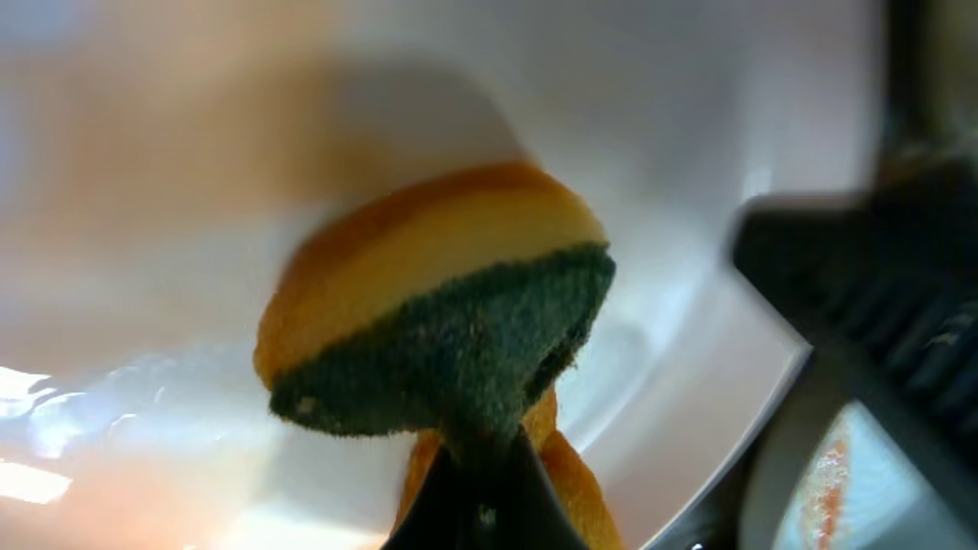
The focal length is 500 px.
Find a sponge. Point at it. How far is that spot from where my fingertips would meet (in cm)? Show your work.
Where the fingertips would meet: at (485, 452), depth ~ 9.5 cm
Sponge: at (436, 303), depth ~ 7.4 cm
Forward = object depth - fingertip depth = 7.4 - 9.5 = -2.1 cm
Right of the fingertips ~ -0.7 cm
Down from the fingertips ~ -3.0 cm
Distance = sqrt(forward**2 + right**2 + down**2) = sqrt((-2.1)**2 + (-0.7)**2 + (-3.0)**2) = 3.7 cm
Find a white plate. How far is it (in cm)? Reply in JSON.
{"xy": [688, 104], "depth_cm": 10.0}
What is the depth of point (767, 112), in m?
0.111
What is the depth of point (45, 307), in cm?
7.2
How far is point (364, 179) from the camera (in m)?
0.083
